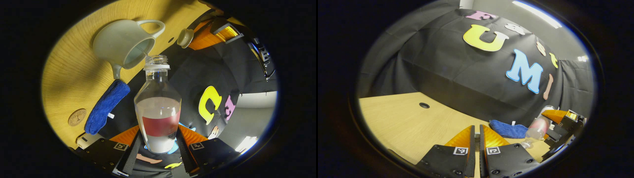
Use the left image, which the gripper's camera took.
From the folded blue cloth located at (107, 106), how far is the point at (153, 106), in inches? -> approx. 12.8 inches
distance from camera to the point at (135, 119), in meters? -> approx. 0.415 meters
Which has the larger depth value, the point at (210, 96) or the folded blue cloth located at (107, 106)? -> the point at (210, 96)
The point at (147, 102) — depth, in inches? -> approx. 3.3 inches
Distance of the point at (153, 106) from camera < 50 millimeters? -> no
